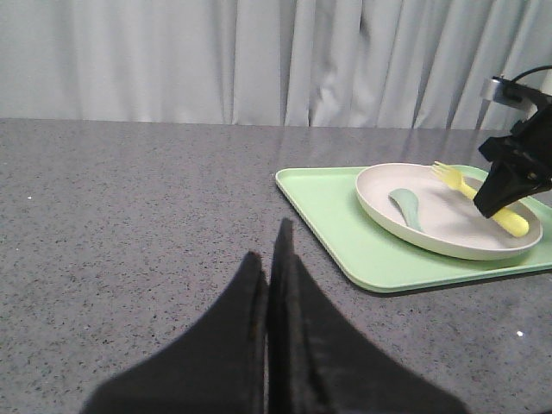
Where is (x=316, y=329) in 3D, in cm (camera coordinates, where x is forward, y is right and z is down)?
(8.0, 0.8, 2.7)

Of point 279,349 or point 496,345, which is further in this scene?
point 496,345

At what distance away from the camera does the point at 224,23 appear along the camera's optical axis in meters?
0.726

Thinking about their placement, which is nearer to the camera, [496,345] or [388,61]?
[496,345]

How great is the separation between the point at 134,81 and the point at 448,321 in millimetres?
602

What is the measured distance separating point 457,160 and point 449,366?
0.532m

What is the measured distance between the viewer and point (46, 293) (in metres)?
0.346

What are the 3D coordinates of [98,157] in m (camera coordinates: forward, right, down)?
(0.595, -0.249, -0.043)

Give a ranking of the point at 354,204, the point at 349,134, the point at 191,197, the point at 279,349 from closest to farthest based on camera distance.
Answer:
1. the point at 279,349
2. the point at 191,197
3. the point at 354,204
4. the point at 349,134

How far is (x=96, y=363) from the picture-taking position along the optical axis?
29.3 centimetres

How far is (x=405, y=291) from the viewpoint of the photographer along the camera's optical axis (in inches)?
16.12

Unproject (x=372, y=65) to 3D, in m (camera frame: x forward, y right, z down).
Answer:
(0.848, 0.191, -0.243)

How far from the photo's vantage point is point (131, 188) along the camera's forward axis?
52.6 cm

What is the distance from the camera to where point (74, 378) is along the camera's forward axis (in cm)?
28.1

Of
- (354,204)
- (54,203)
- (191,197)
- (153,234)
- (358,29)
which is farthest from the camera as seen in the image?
(358,29)

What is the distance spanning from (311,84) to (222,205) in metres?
0.414

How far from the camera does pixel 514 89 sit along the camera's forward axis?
1.559 ft

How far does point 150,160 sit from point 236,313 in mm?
554

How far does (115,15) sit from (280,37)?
277 mm

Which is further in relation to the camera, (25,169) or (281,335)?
(25,169)

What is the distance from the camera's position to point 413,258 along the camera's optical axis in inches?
18.09

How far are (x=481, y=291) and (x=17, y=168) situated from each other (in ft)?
1.821

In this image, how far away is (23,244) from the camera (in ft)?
1.310
